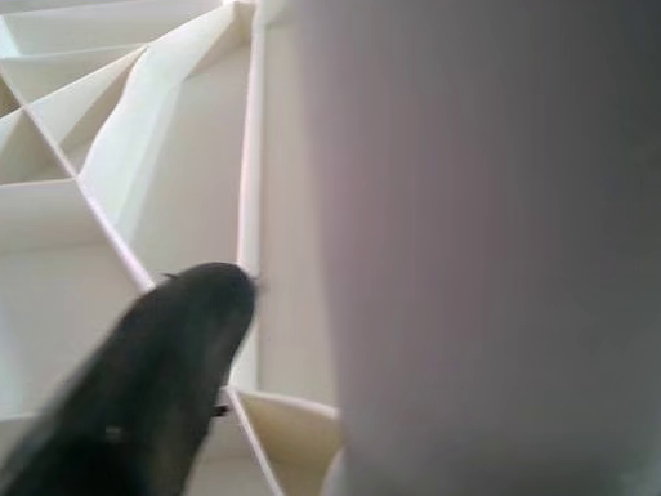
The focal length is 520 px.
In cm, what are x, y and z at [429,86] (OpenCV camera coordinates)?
(1.0, -1.6, 4.9)

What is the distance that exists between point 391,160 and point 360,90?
0.01m

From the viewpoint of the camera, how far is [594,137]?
0.140ft

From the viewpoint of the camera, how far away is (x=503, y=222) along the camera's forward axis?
4.7 cm

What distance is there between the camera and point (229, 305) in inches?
3.43

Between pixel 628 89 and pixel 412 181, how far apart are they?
0.83 inches

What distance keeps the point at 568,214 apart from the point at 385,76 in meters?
0.02

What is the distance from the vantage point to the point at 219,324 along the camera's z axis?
0.273 feet

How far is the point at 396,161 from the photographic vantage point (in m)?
0.06

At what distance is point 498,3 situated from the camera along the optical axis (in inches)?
1.68

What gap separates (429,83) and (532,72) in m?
0.01

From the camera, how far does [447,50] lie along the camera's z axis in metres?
0.05

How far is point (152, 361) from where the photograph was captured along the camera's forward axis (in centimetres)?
6.8

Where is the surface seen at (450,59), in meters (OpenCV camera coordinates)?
(0.011, -0.017, 0.047)

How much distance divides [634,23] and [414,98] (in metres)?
0.02

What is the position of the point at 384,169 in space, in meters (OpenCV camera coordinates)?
(0.006, -0.009, 0.057)

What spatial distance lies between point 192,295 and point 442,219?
4.7 centimetres

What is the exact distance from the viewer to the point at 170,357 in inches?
2.75
